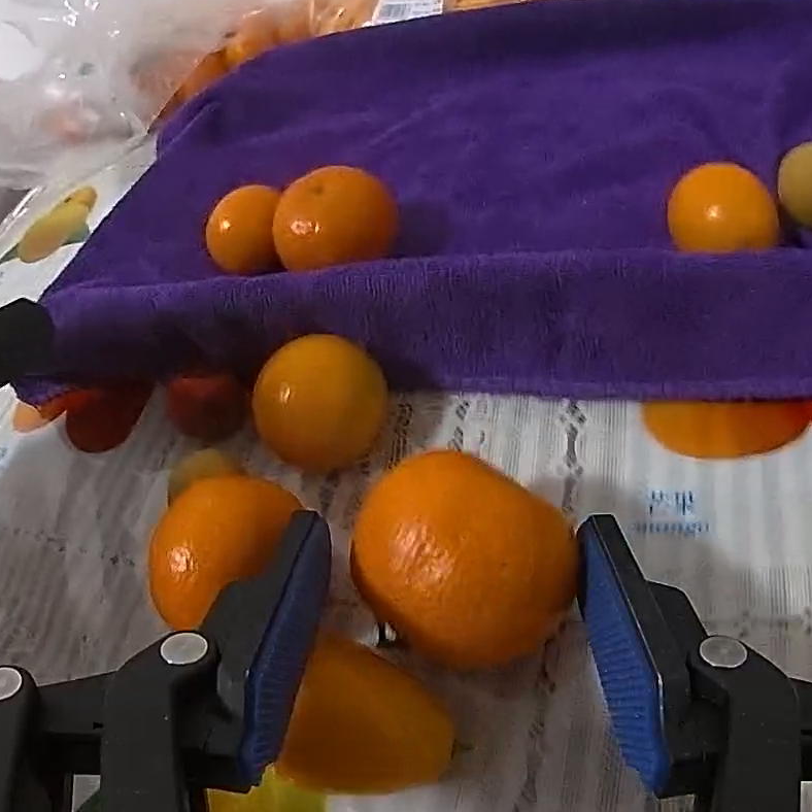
The segment joining the large orange seen at x=464, y=561 and the purple towel seen at x=532, y=138 has a length of 192 mm.
A gripper closing on the large orange seen at x=464, y=561 needs an opening of about 42 mm.
